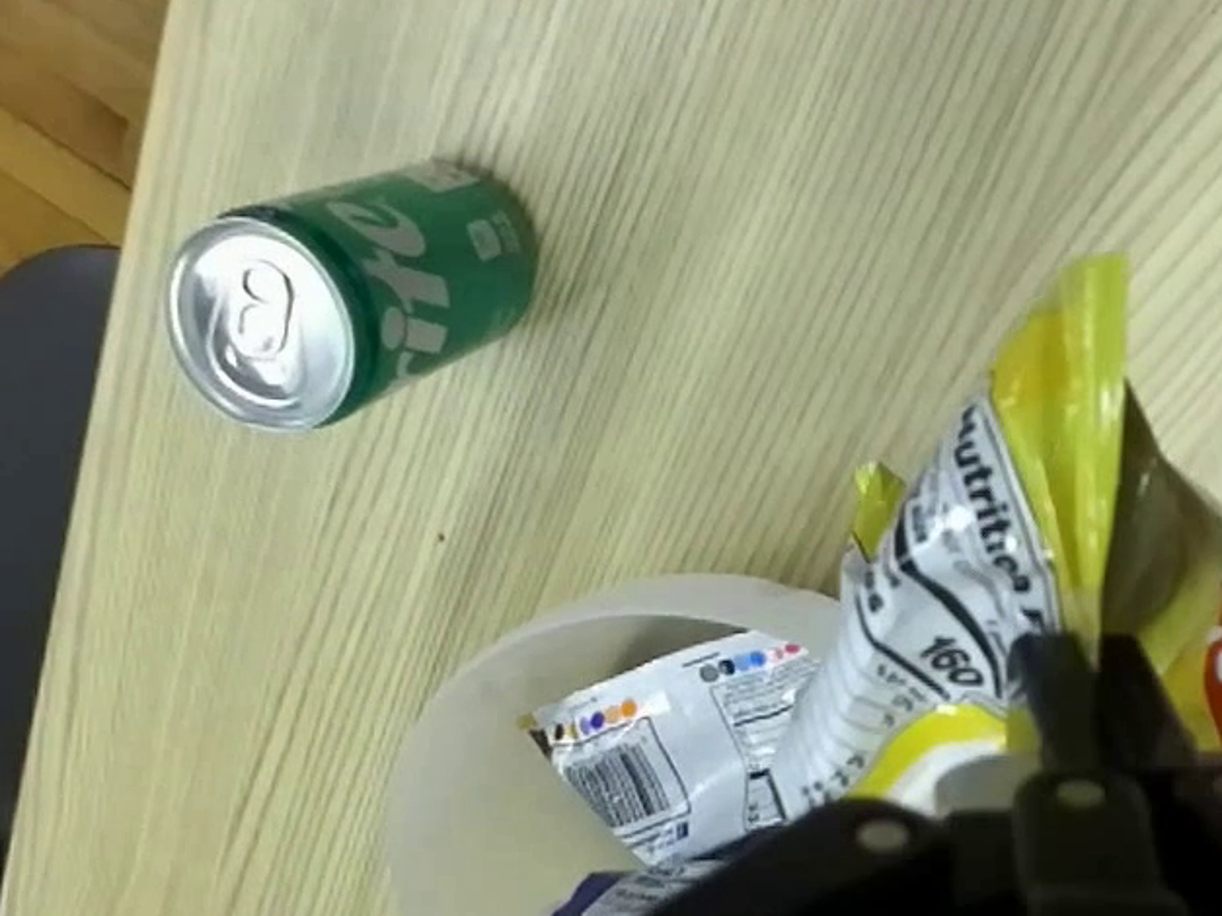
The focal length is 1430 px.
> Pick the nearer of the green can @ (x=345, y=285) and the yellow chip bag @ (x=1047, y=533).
That would be the yellow chip bag.
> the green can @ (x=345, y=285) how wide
Maybe 0.055 m.
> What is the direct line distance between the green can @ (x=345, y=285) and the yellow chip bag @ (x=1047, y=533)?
About 0.240 m apart.
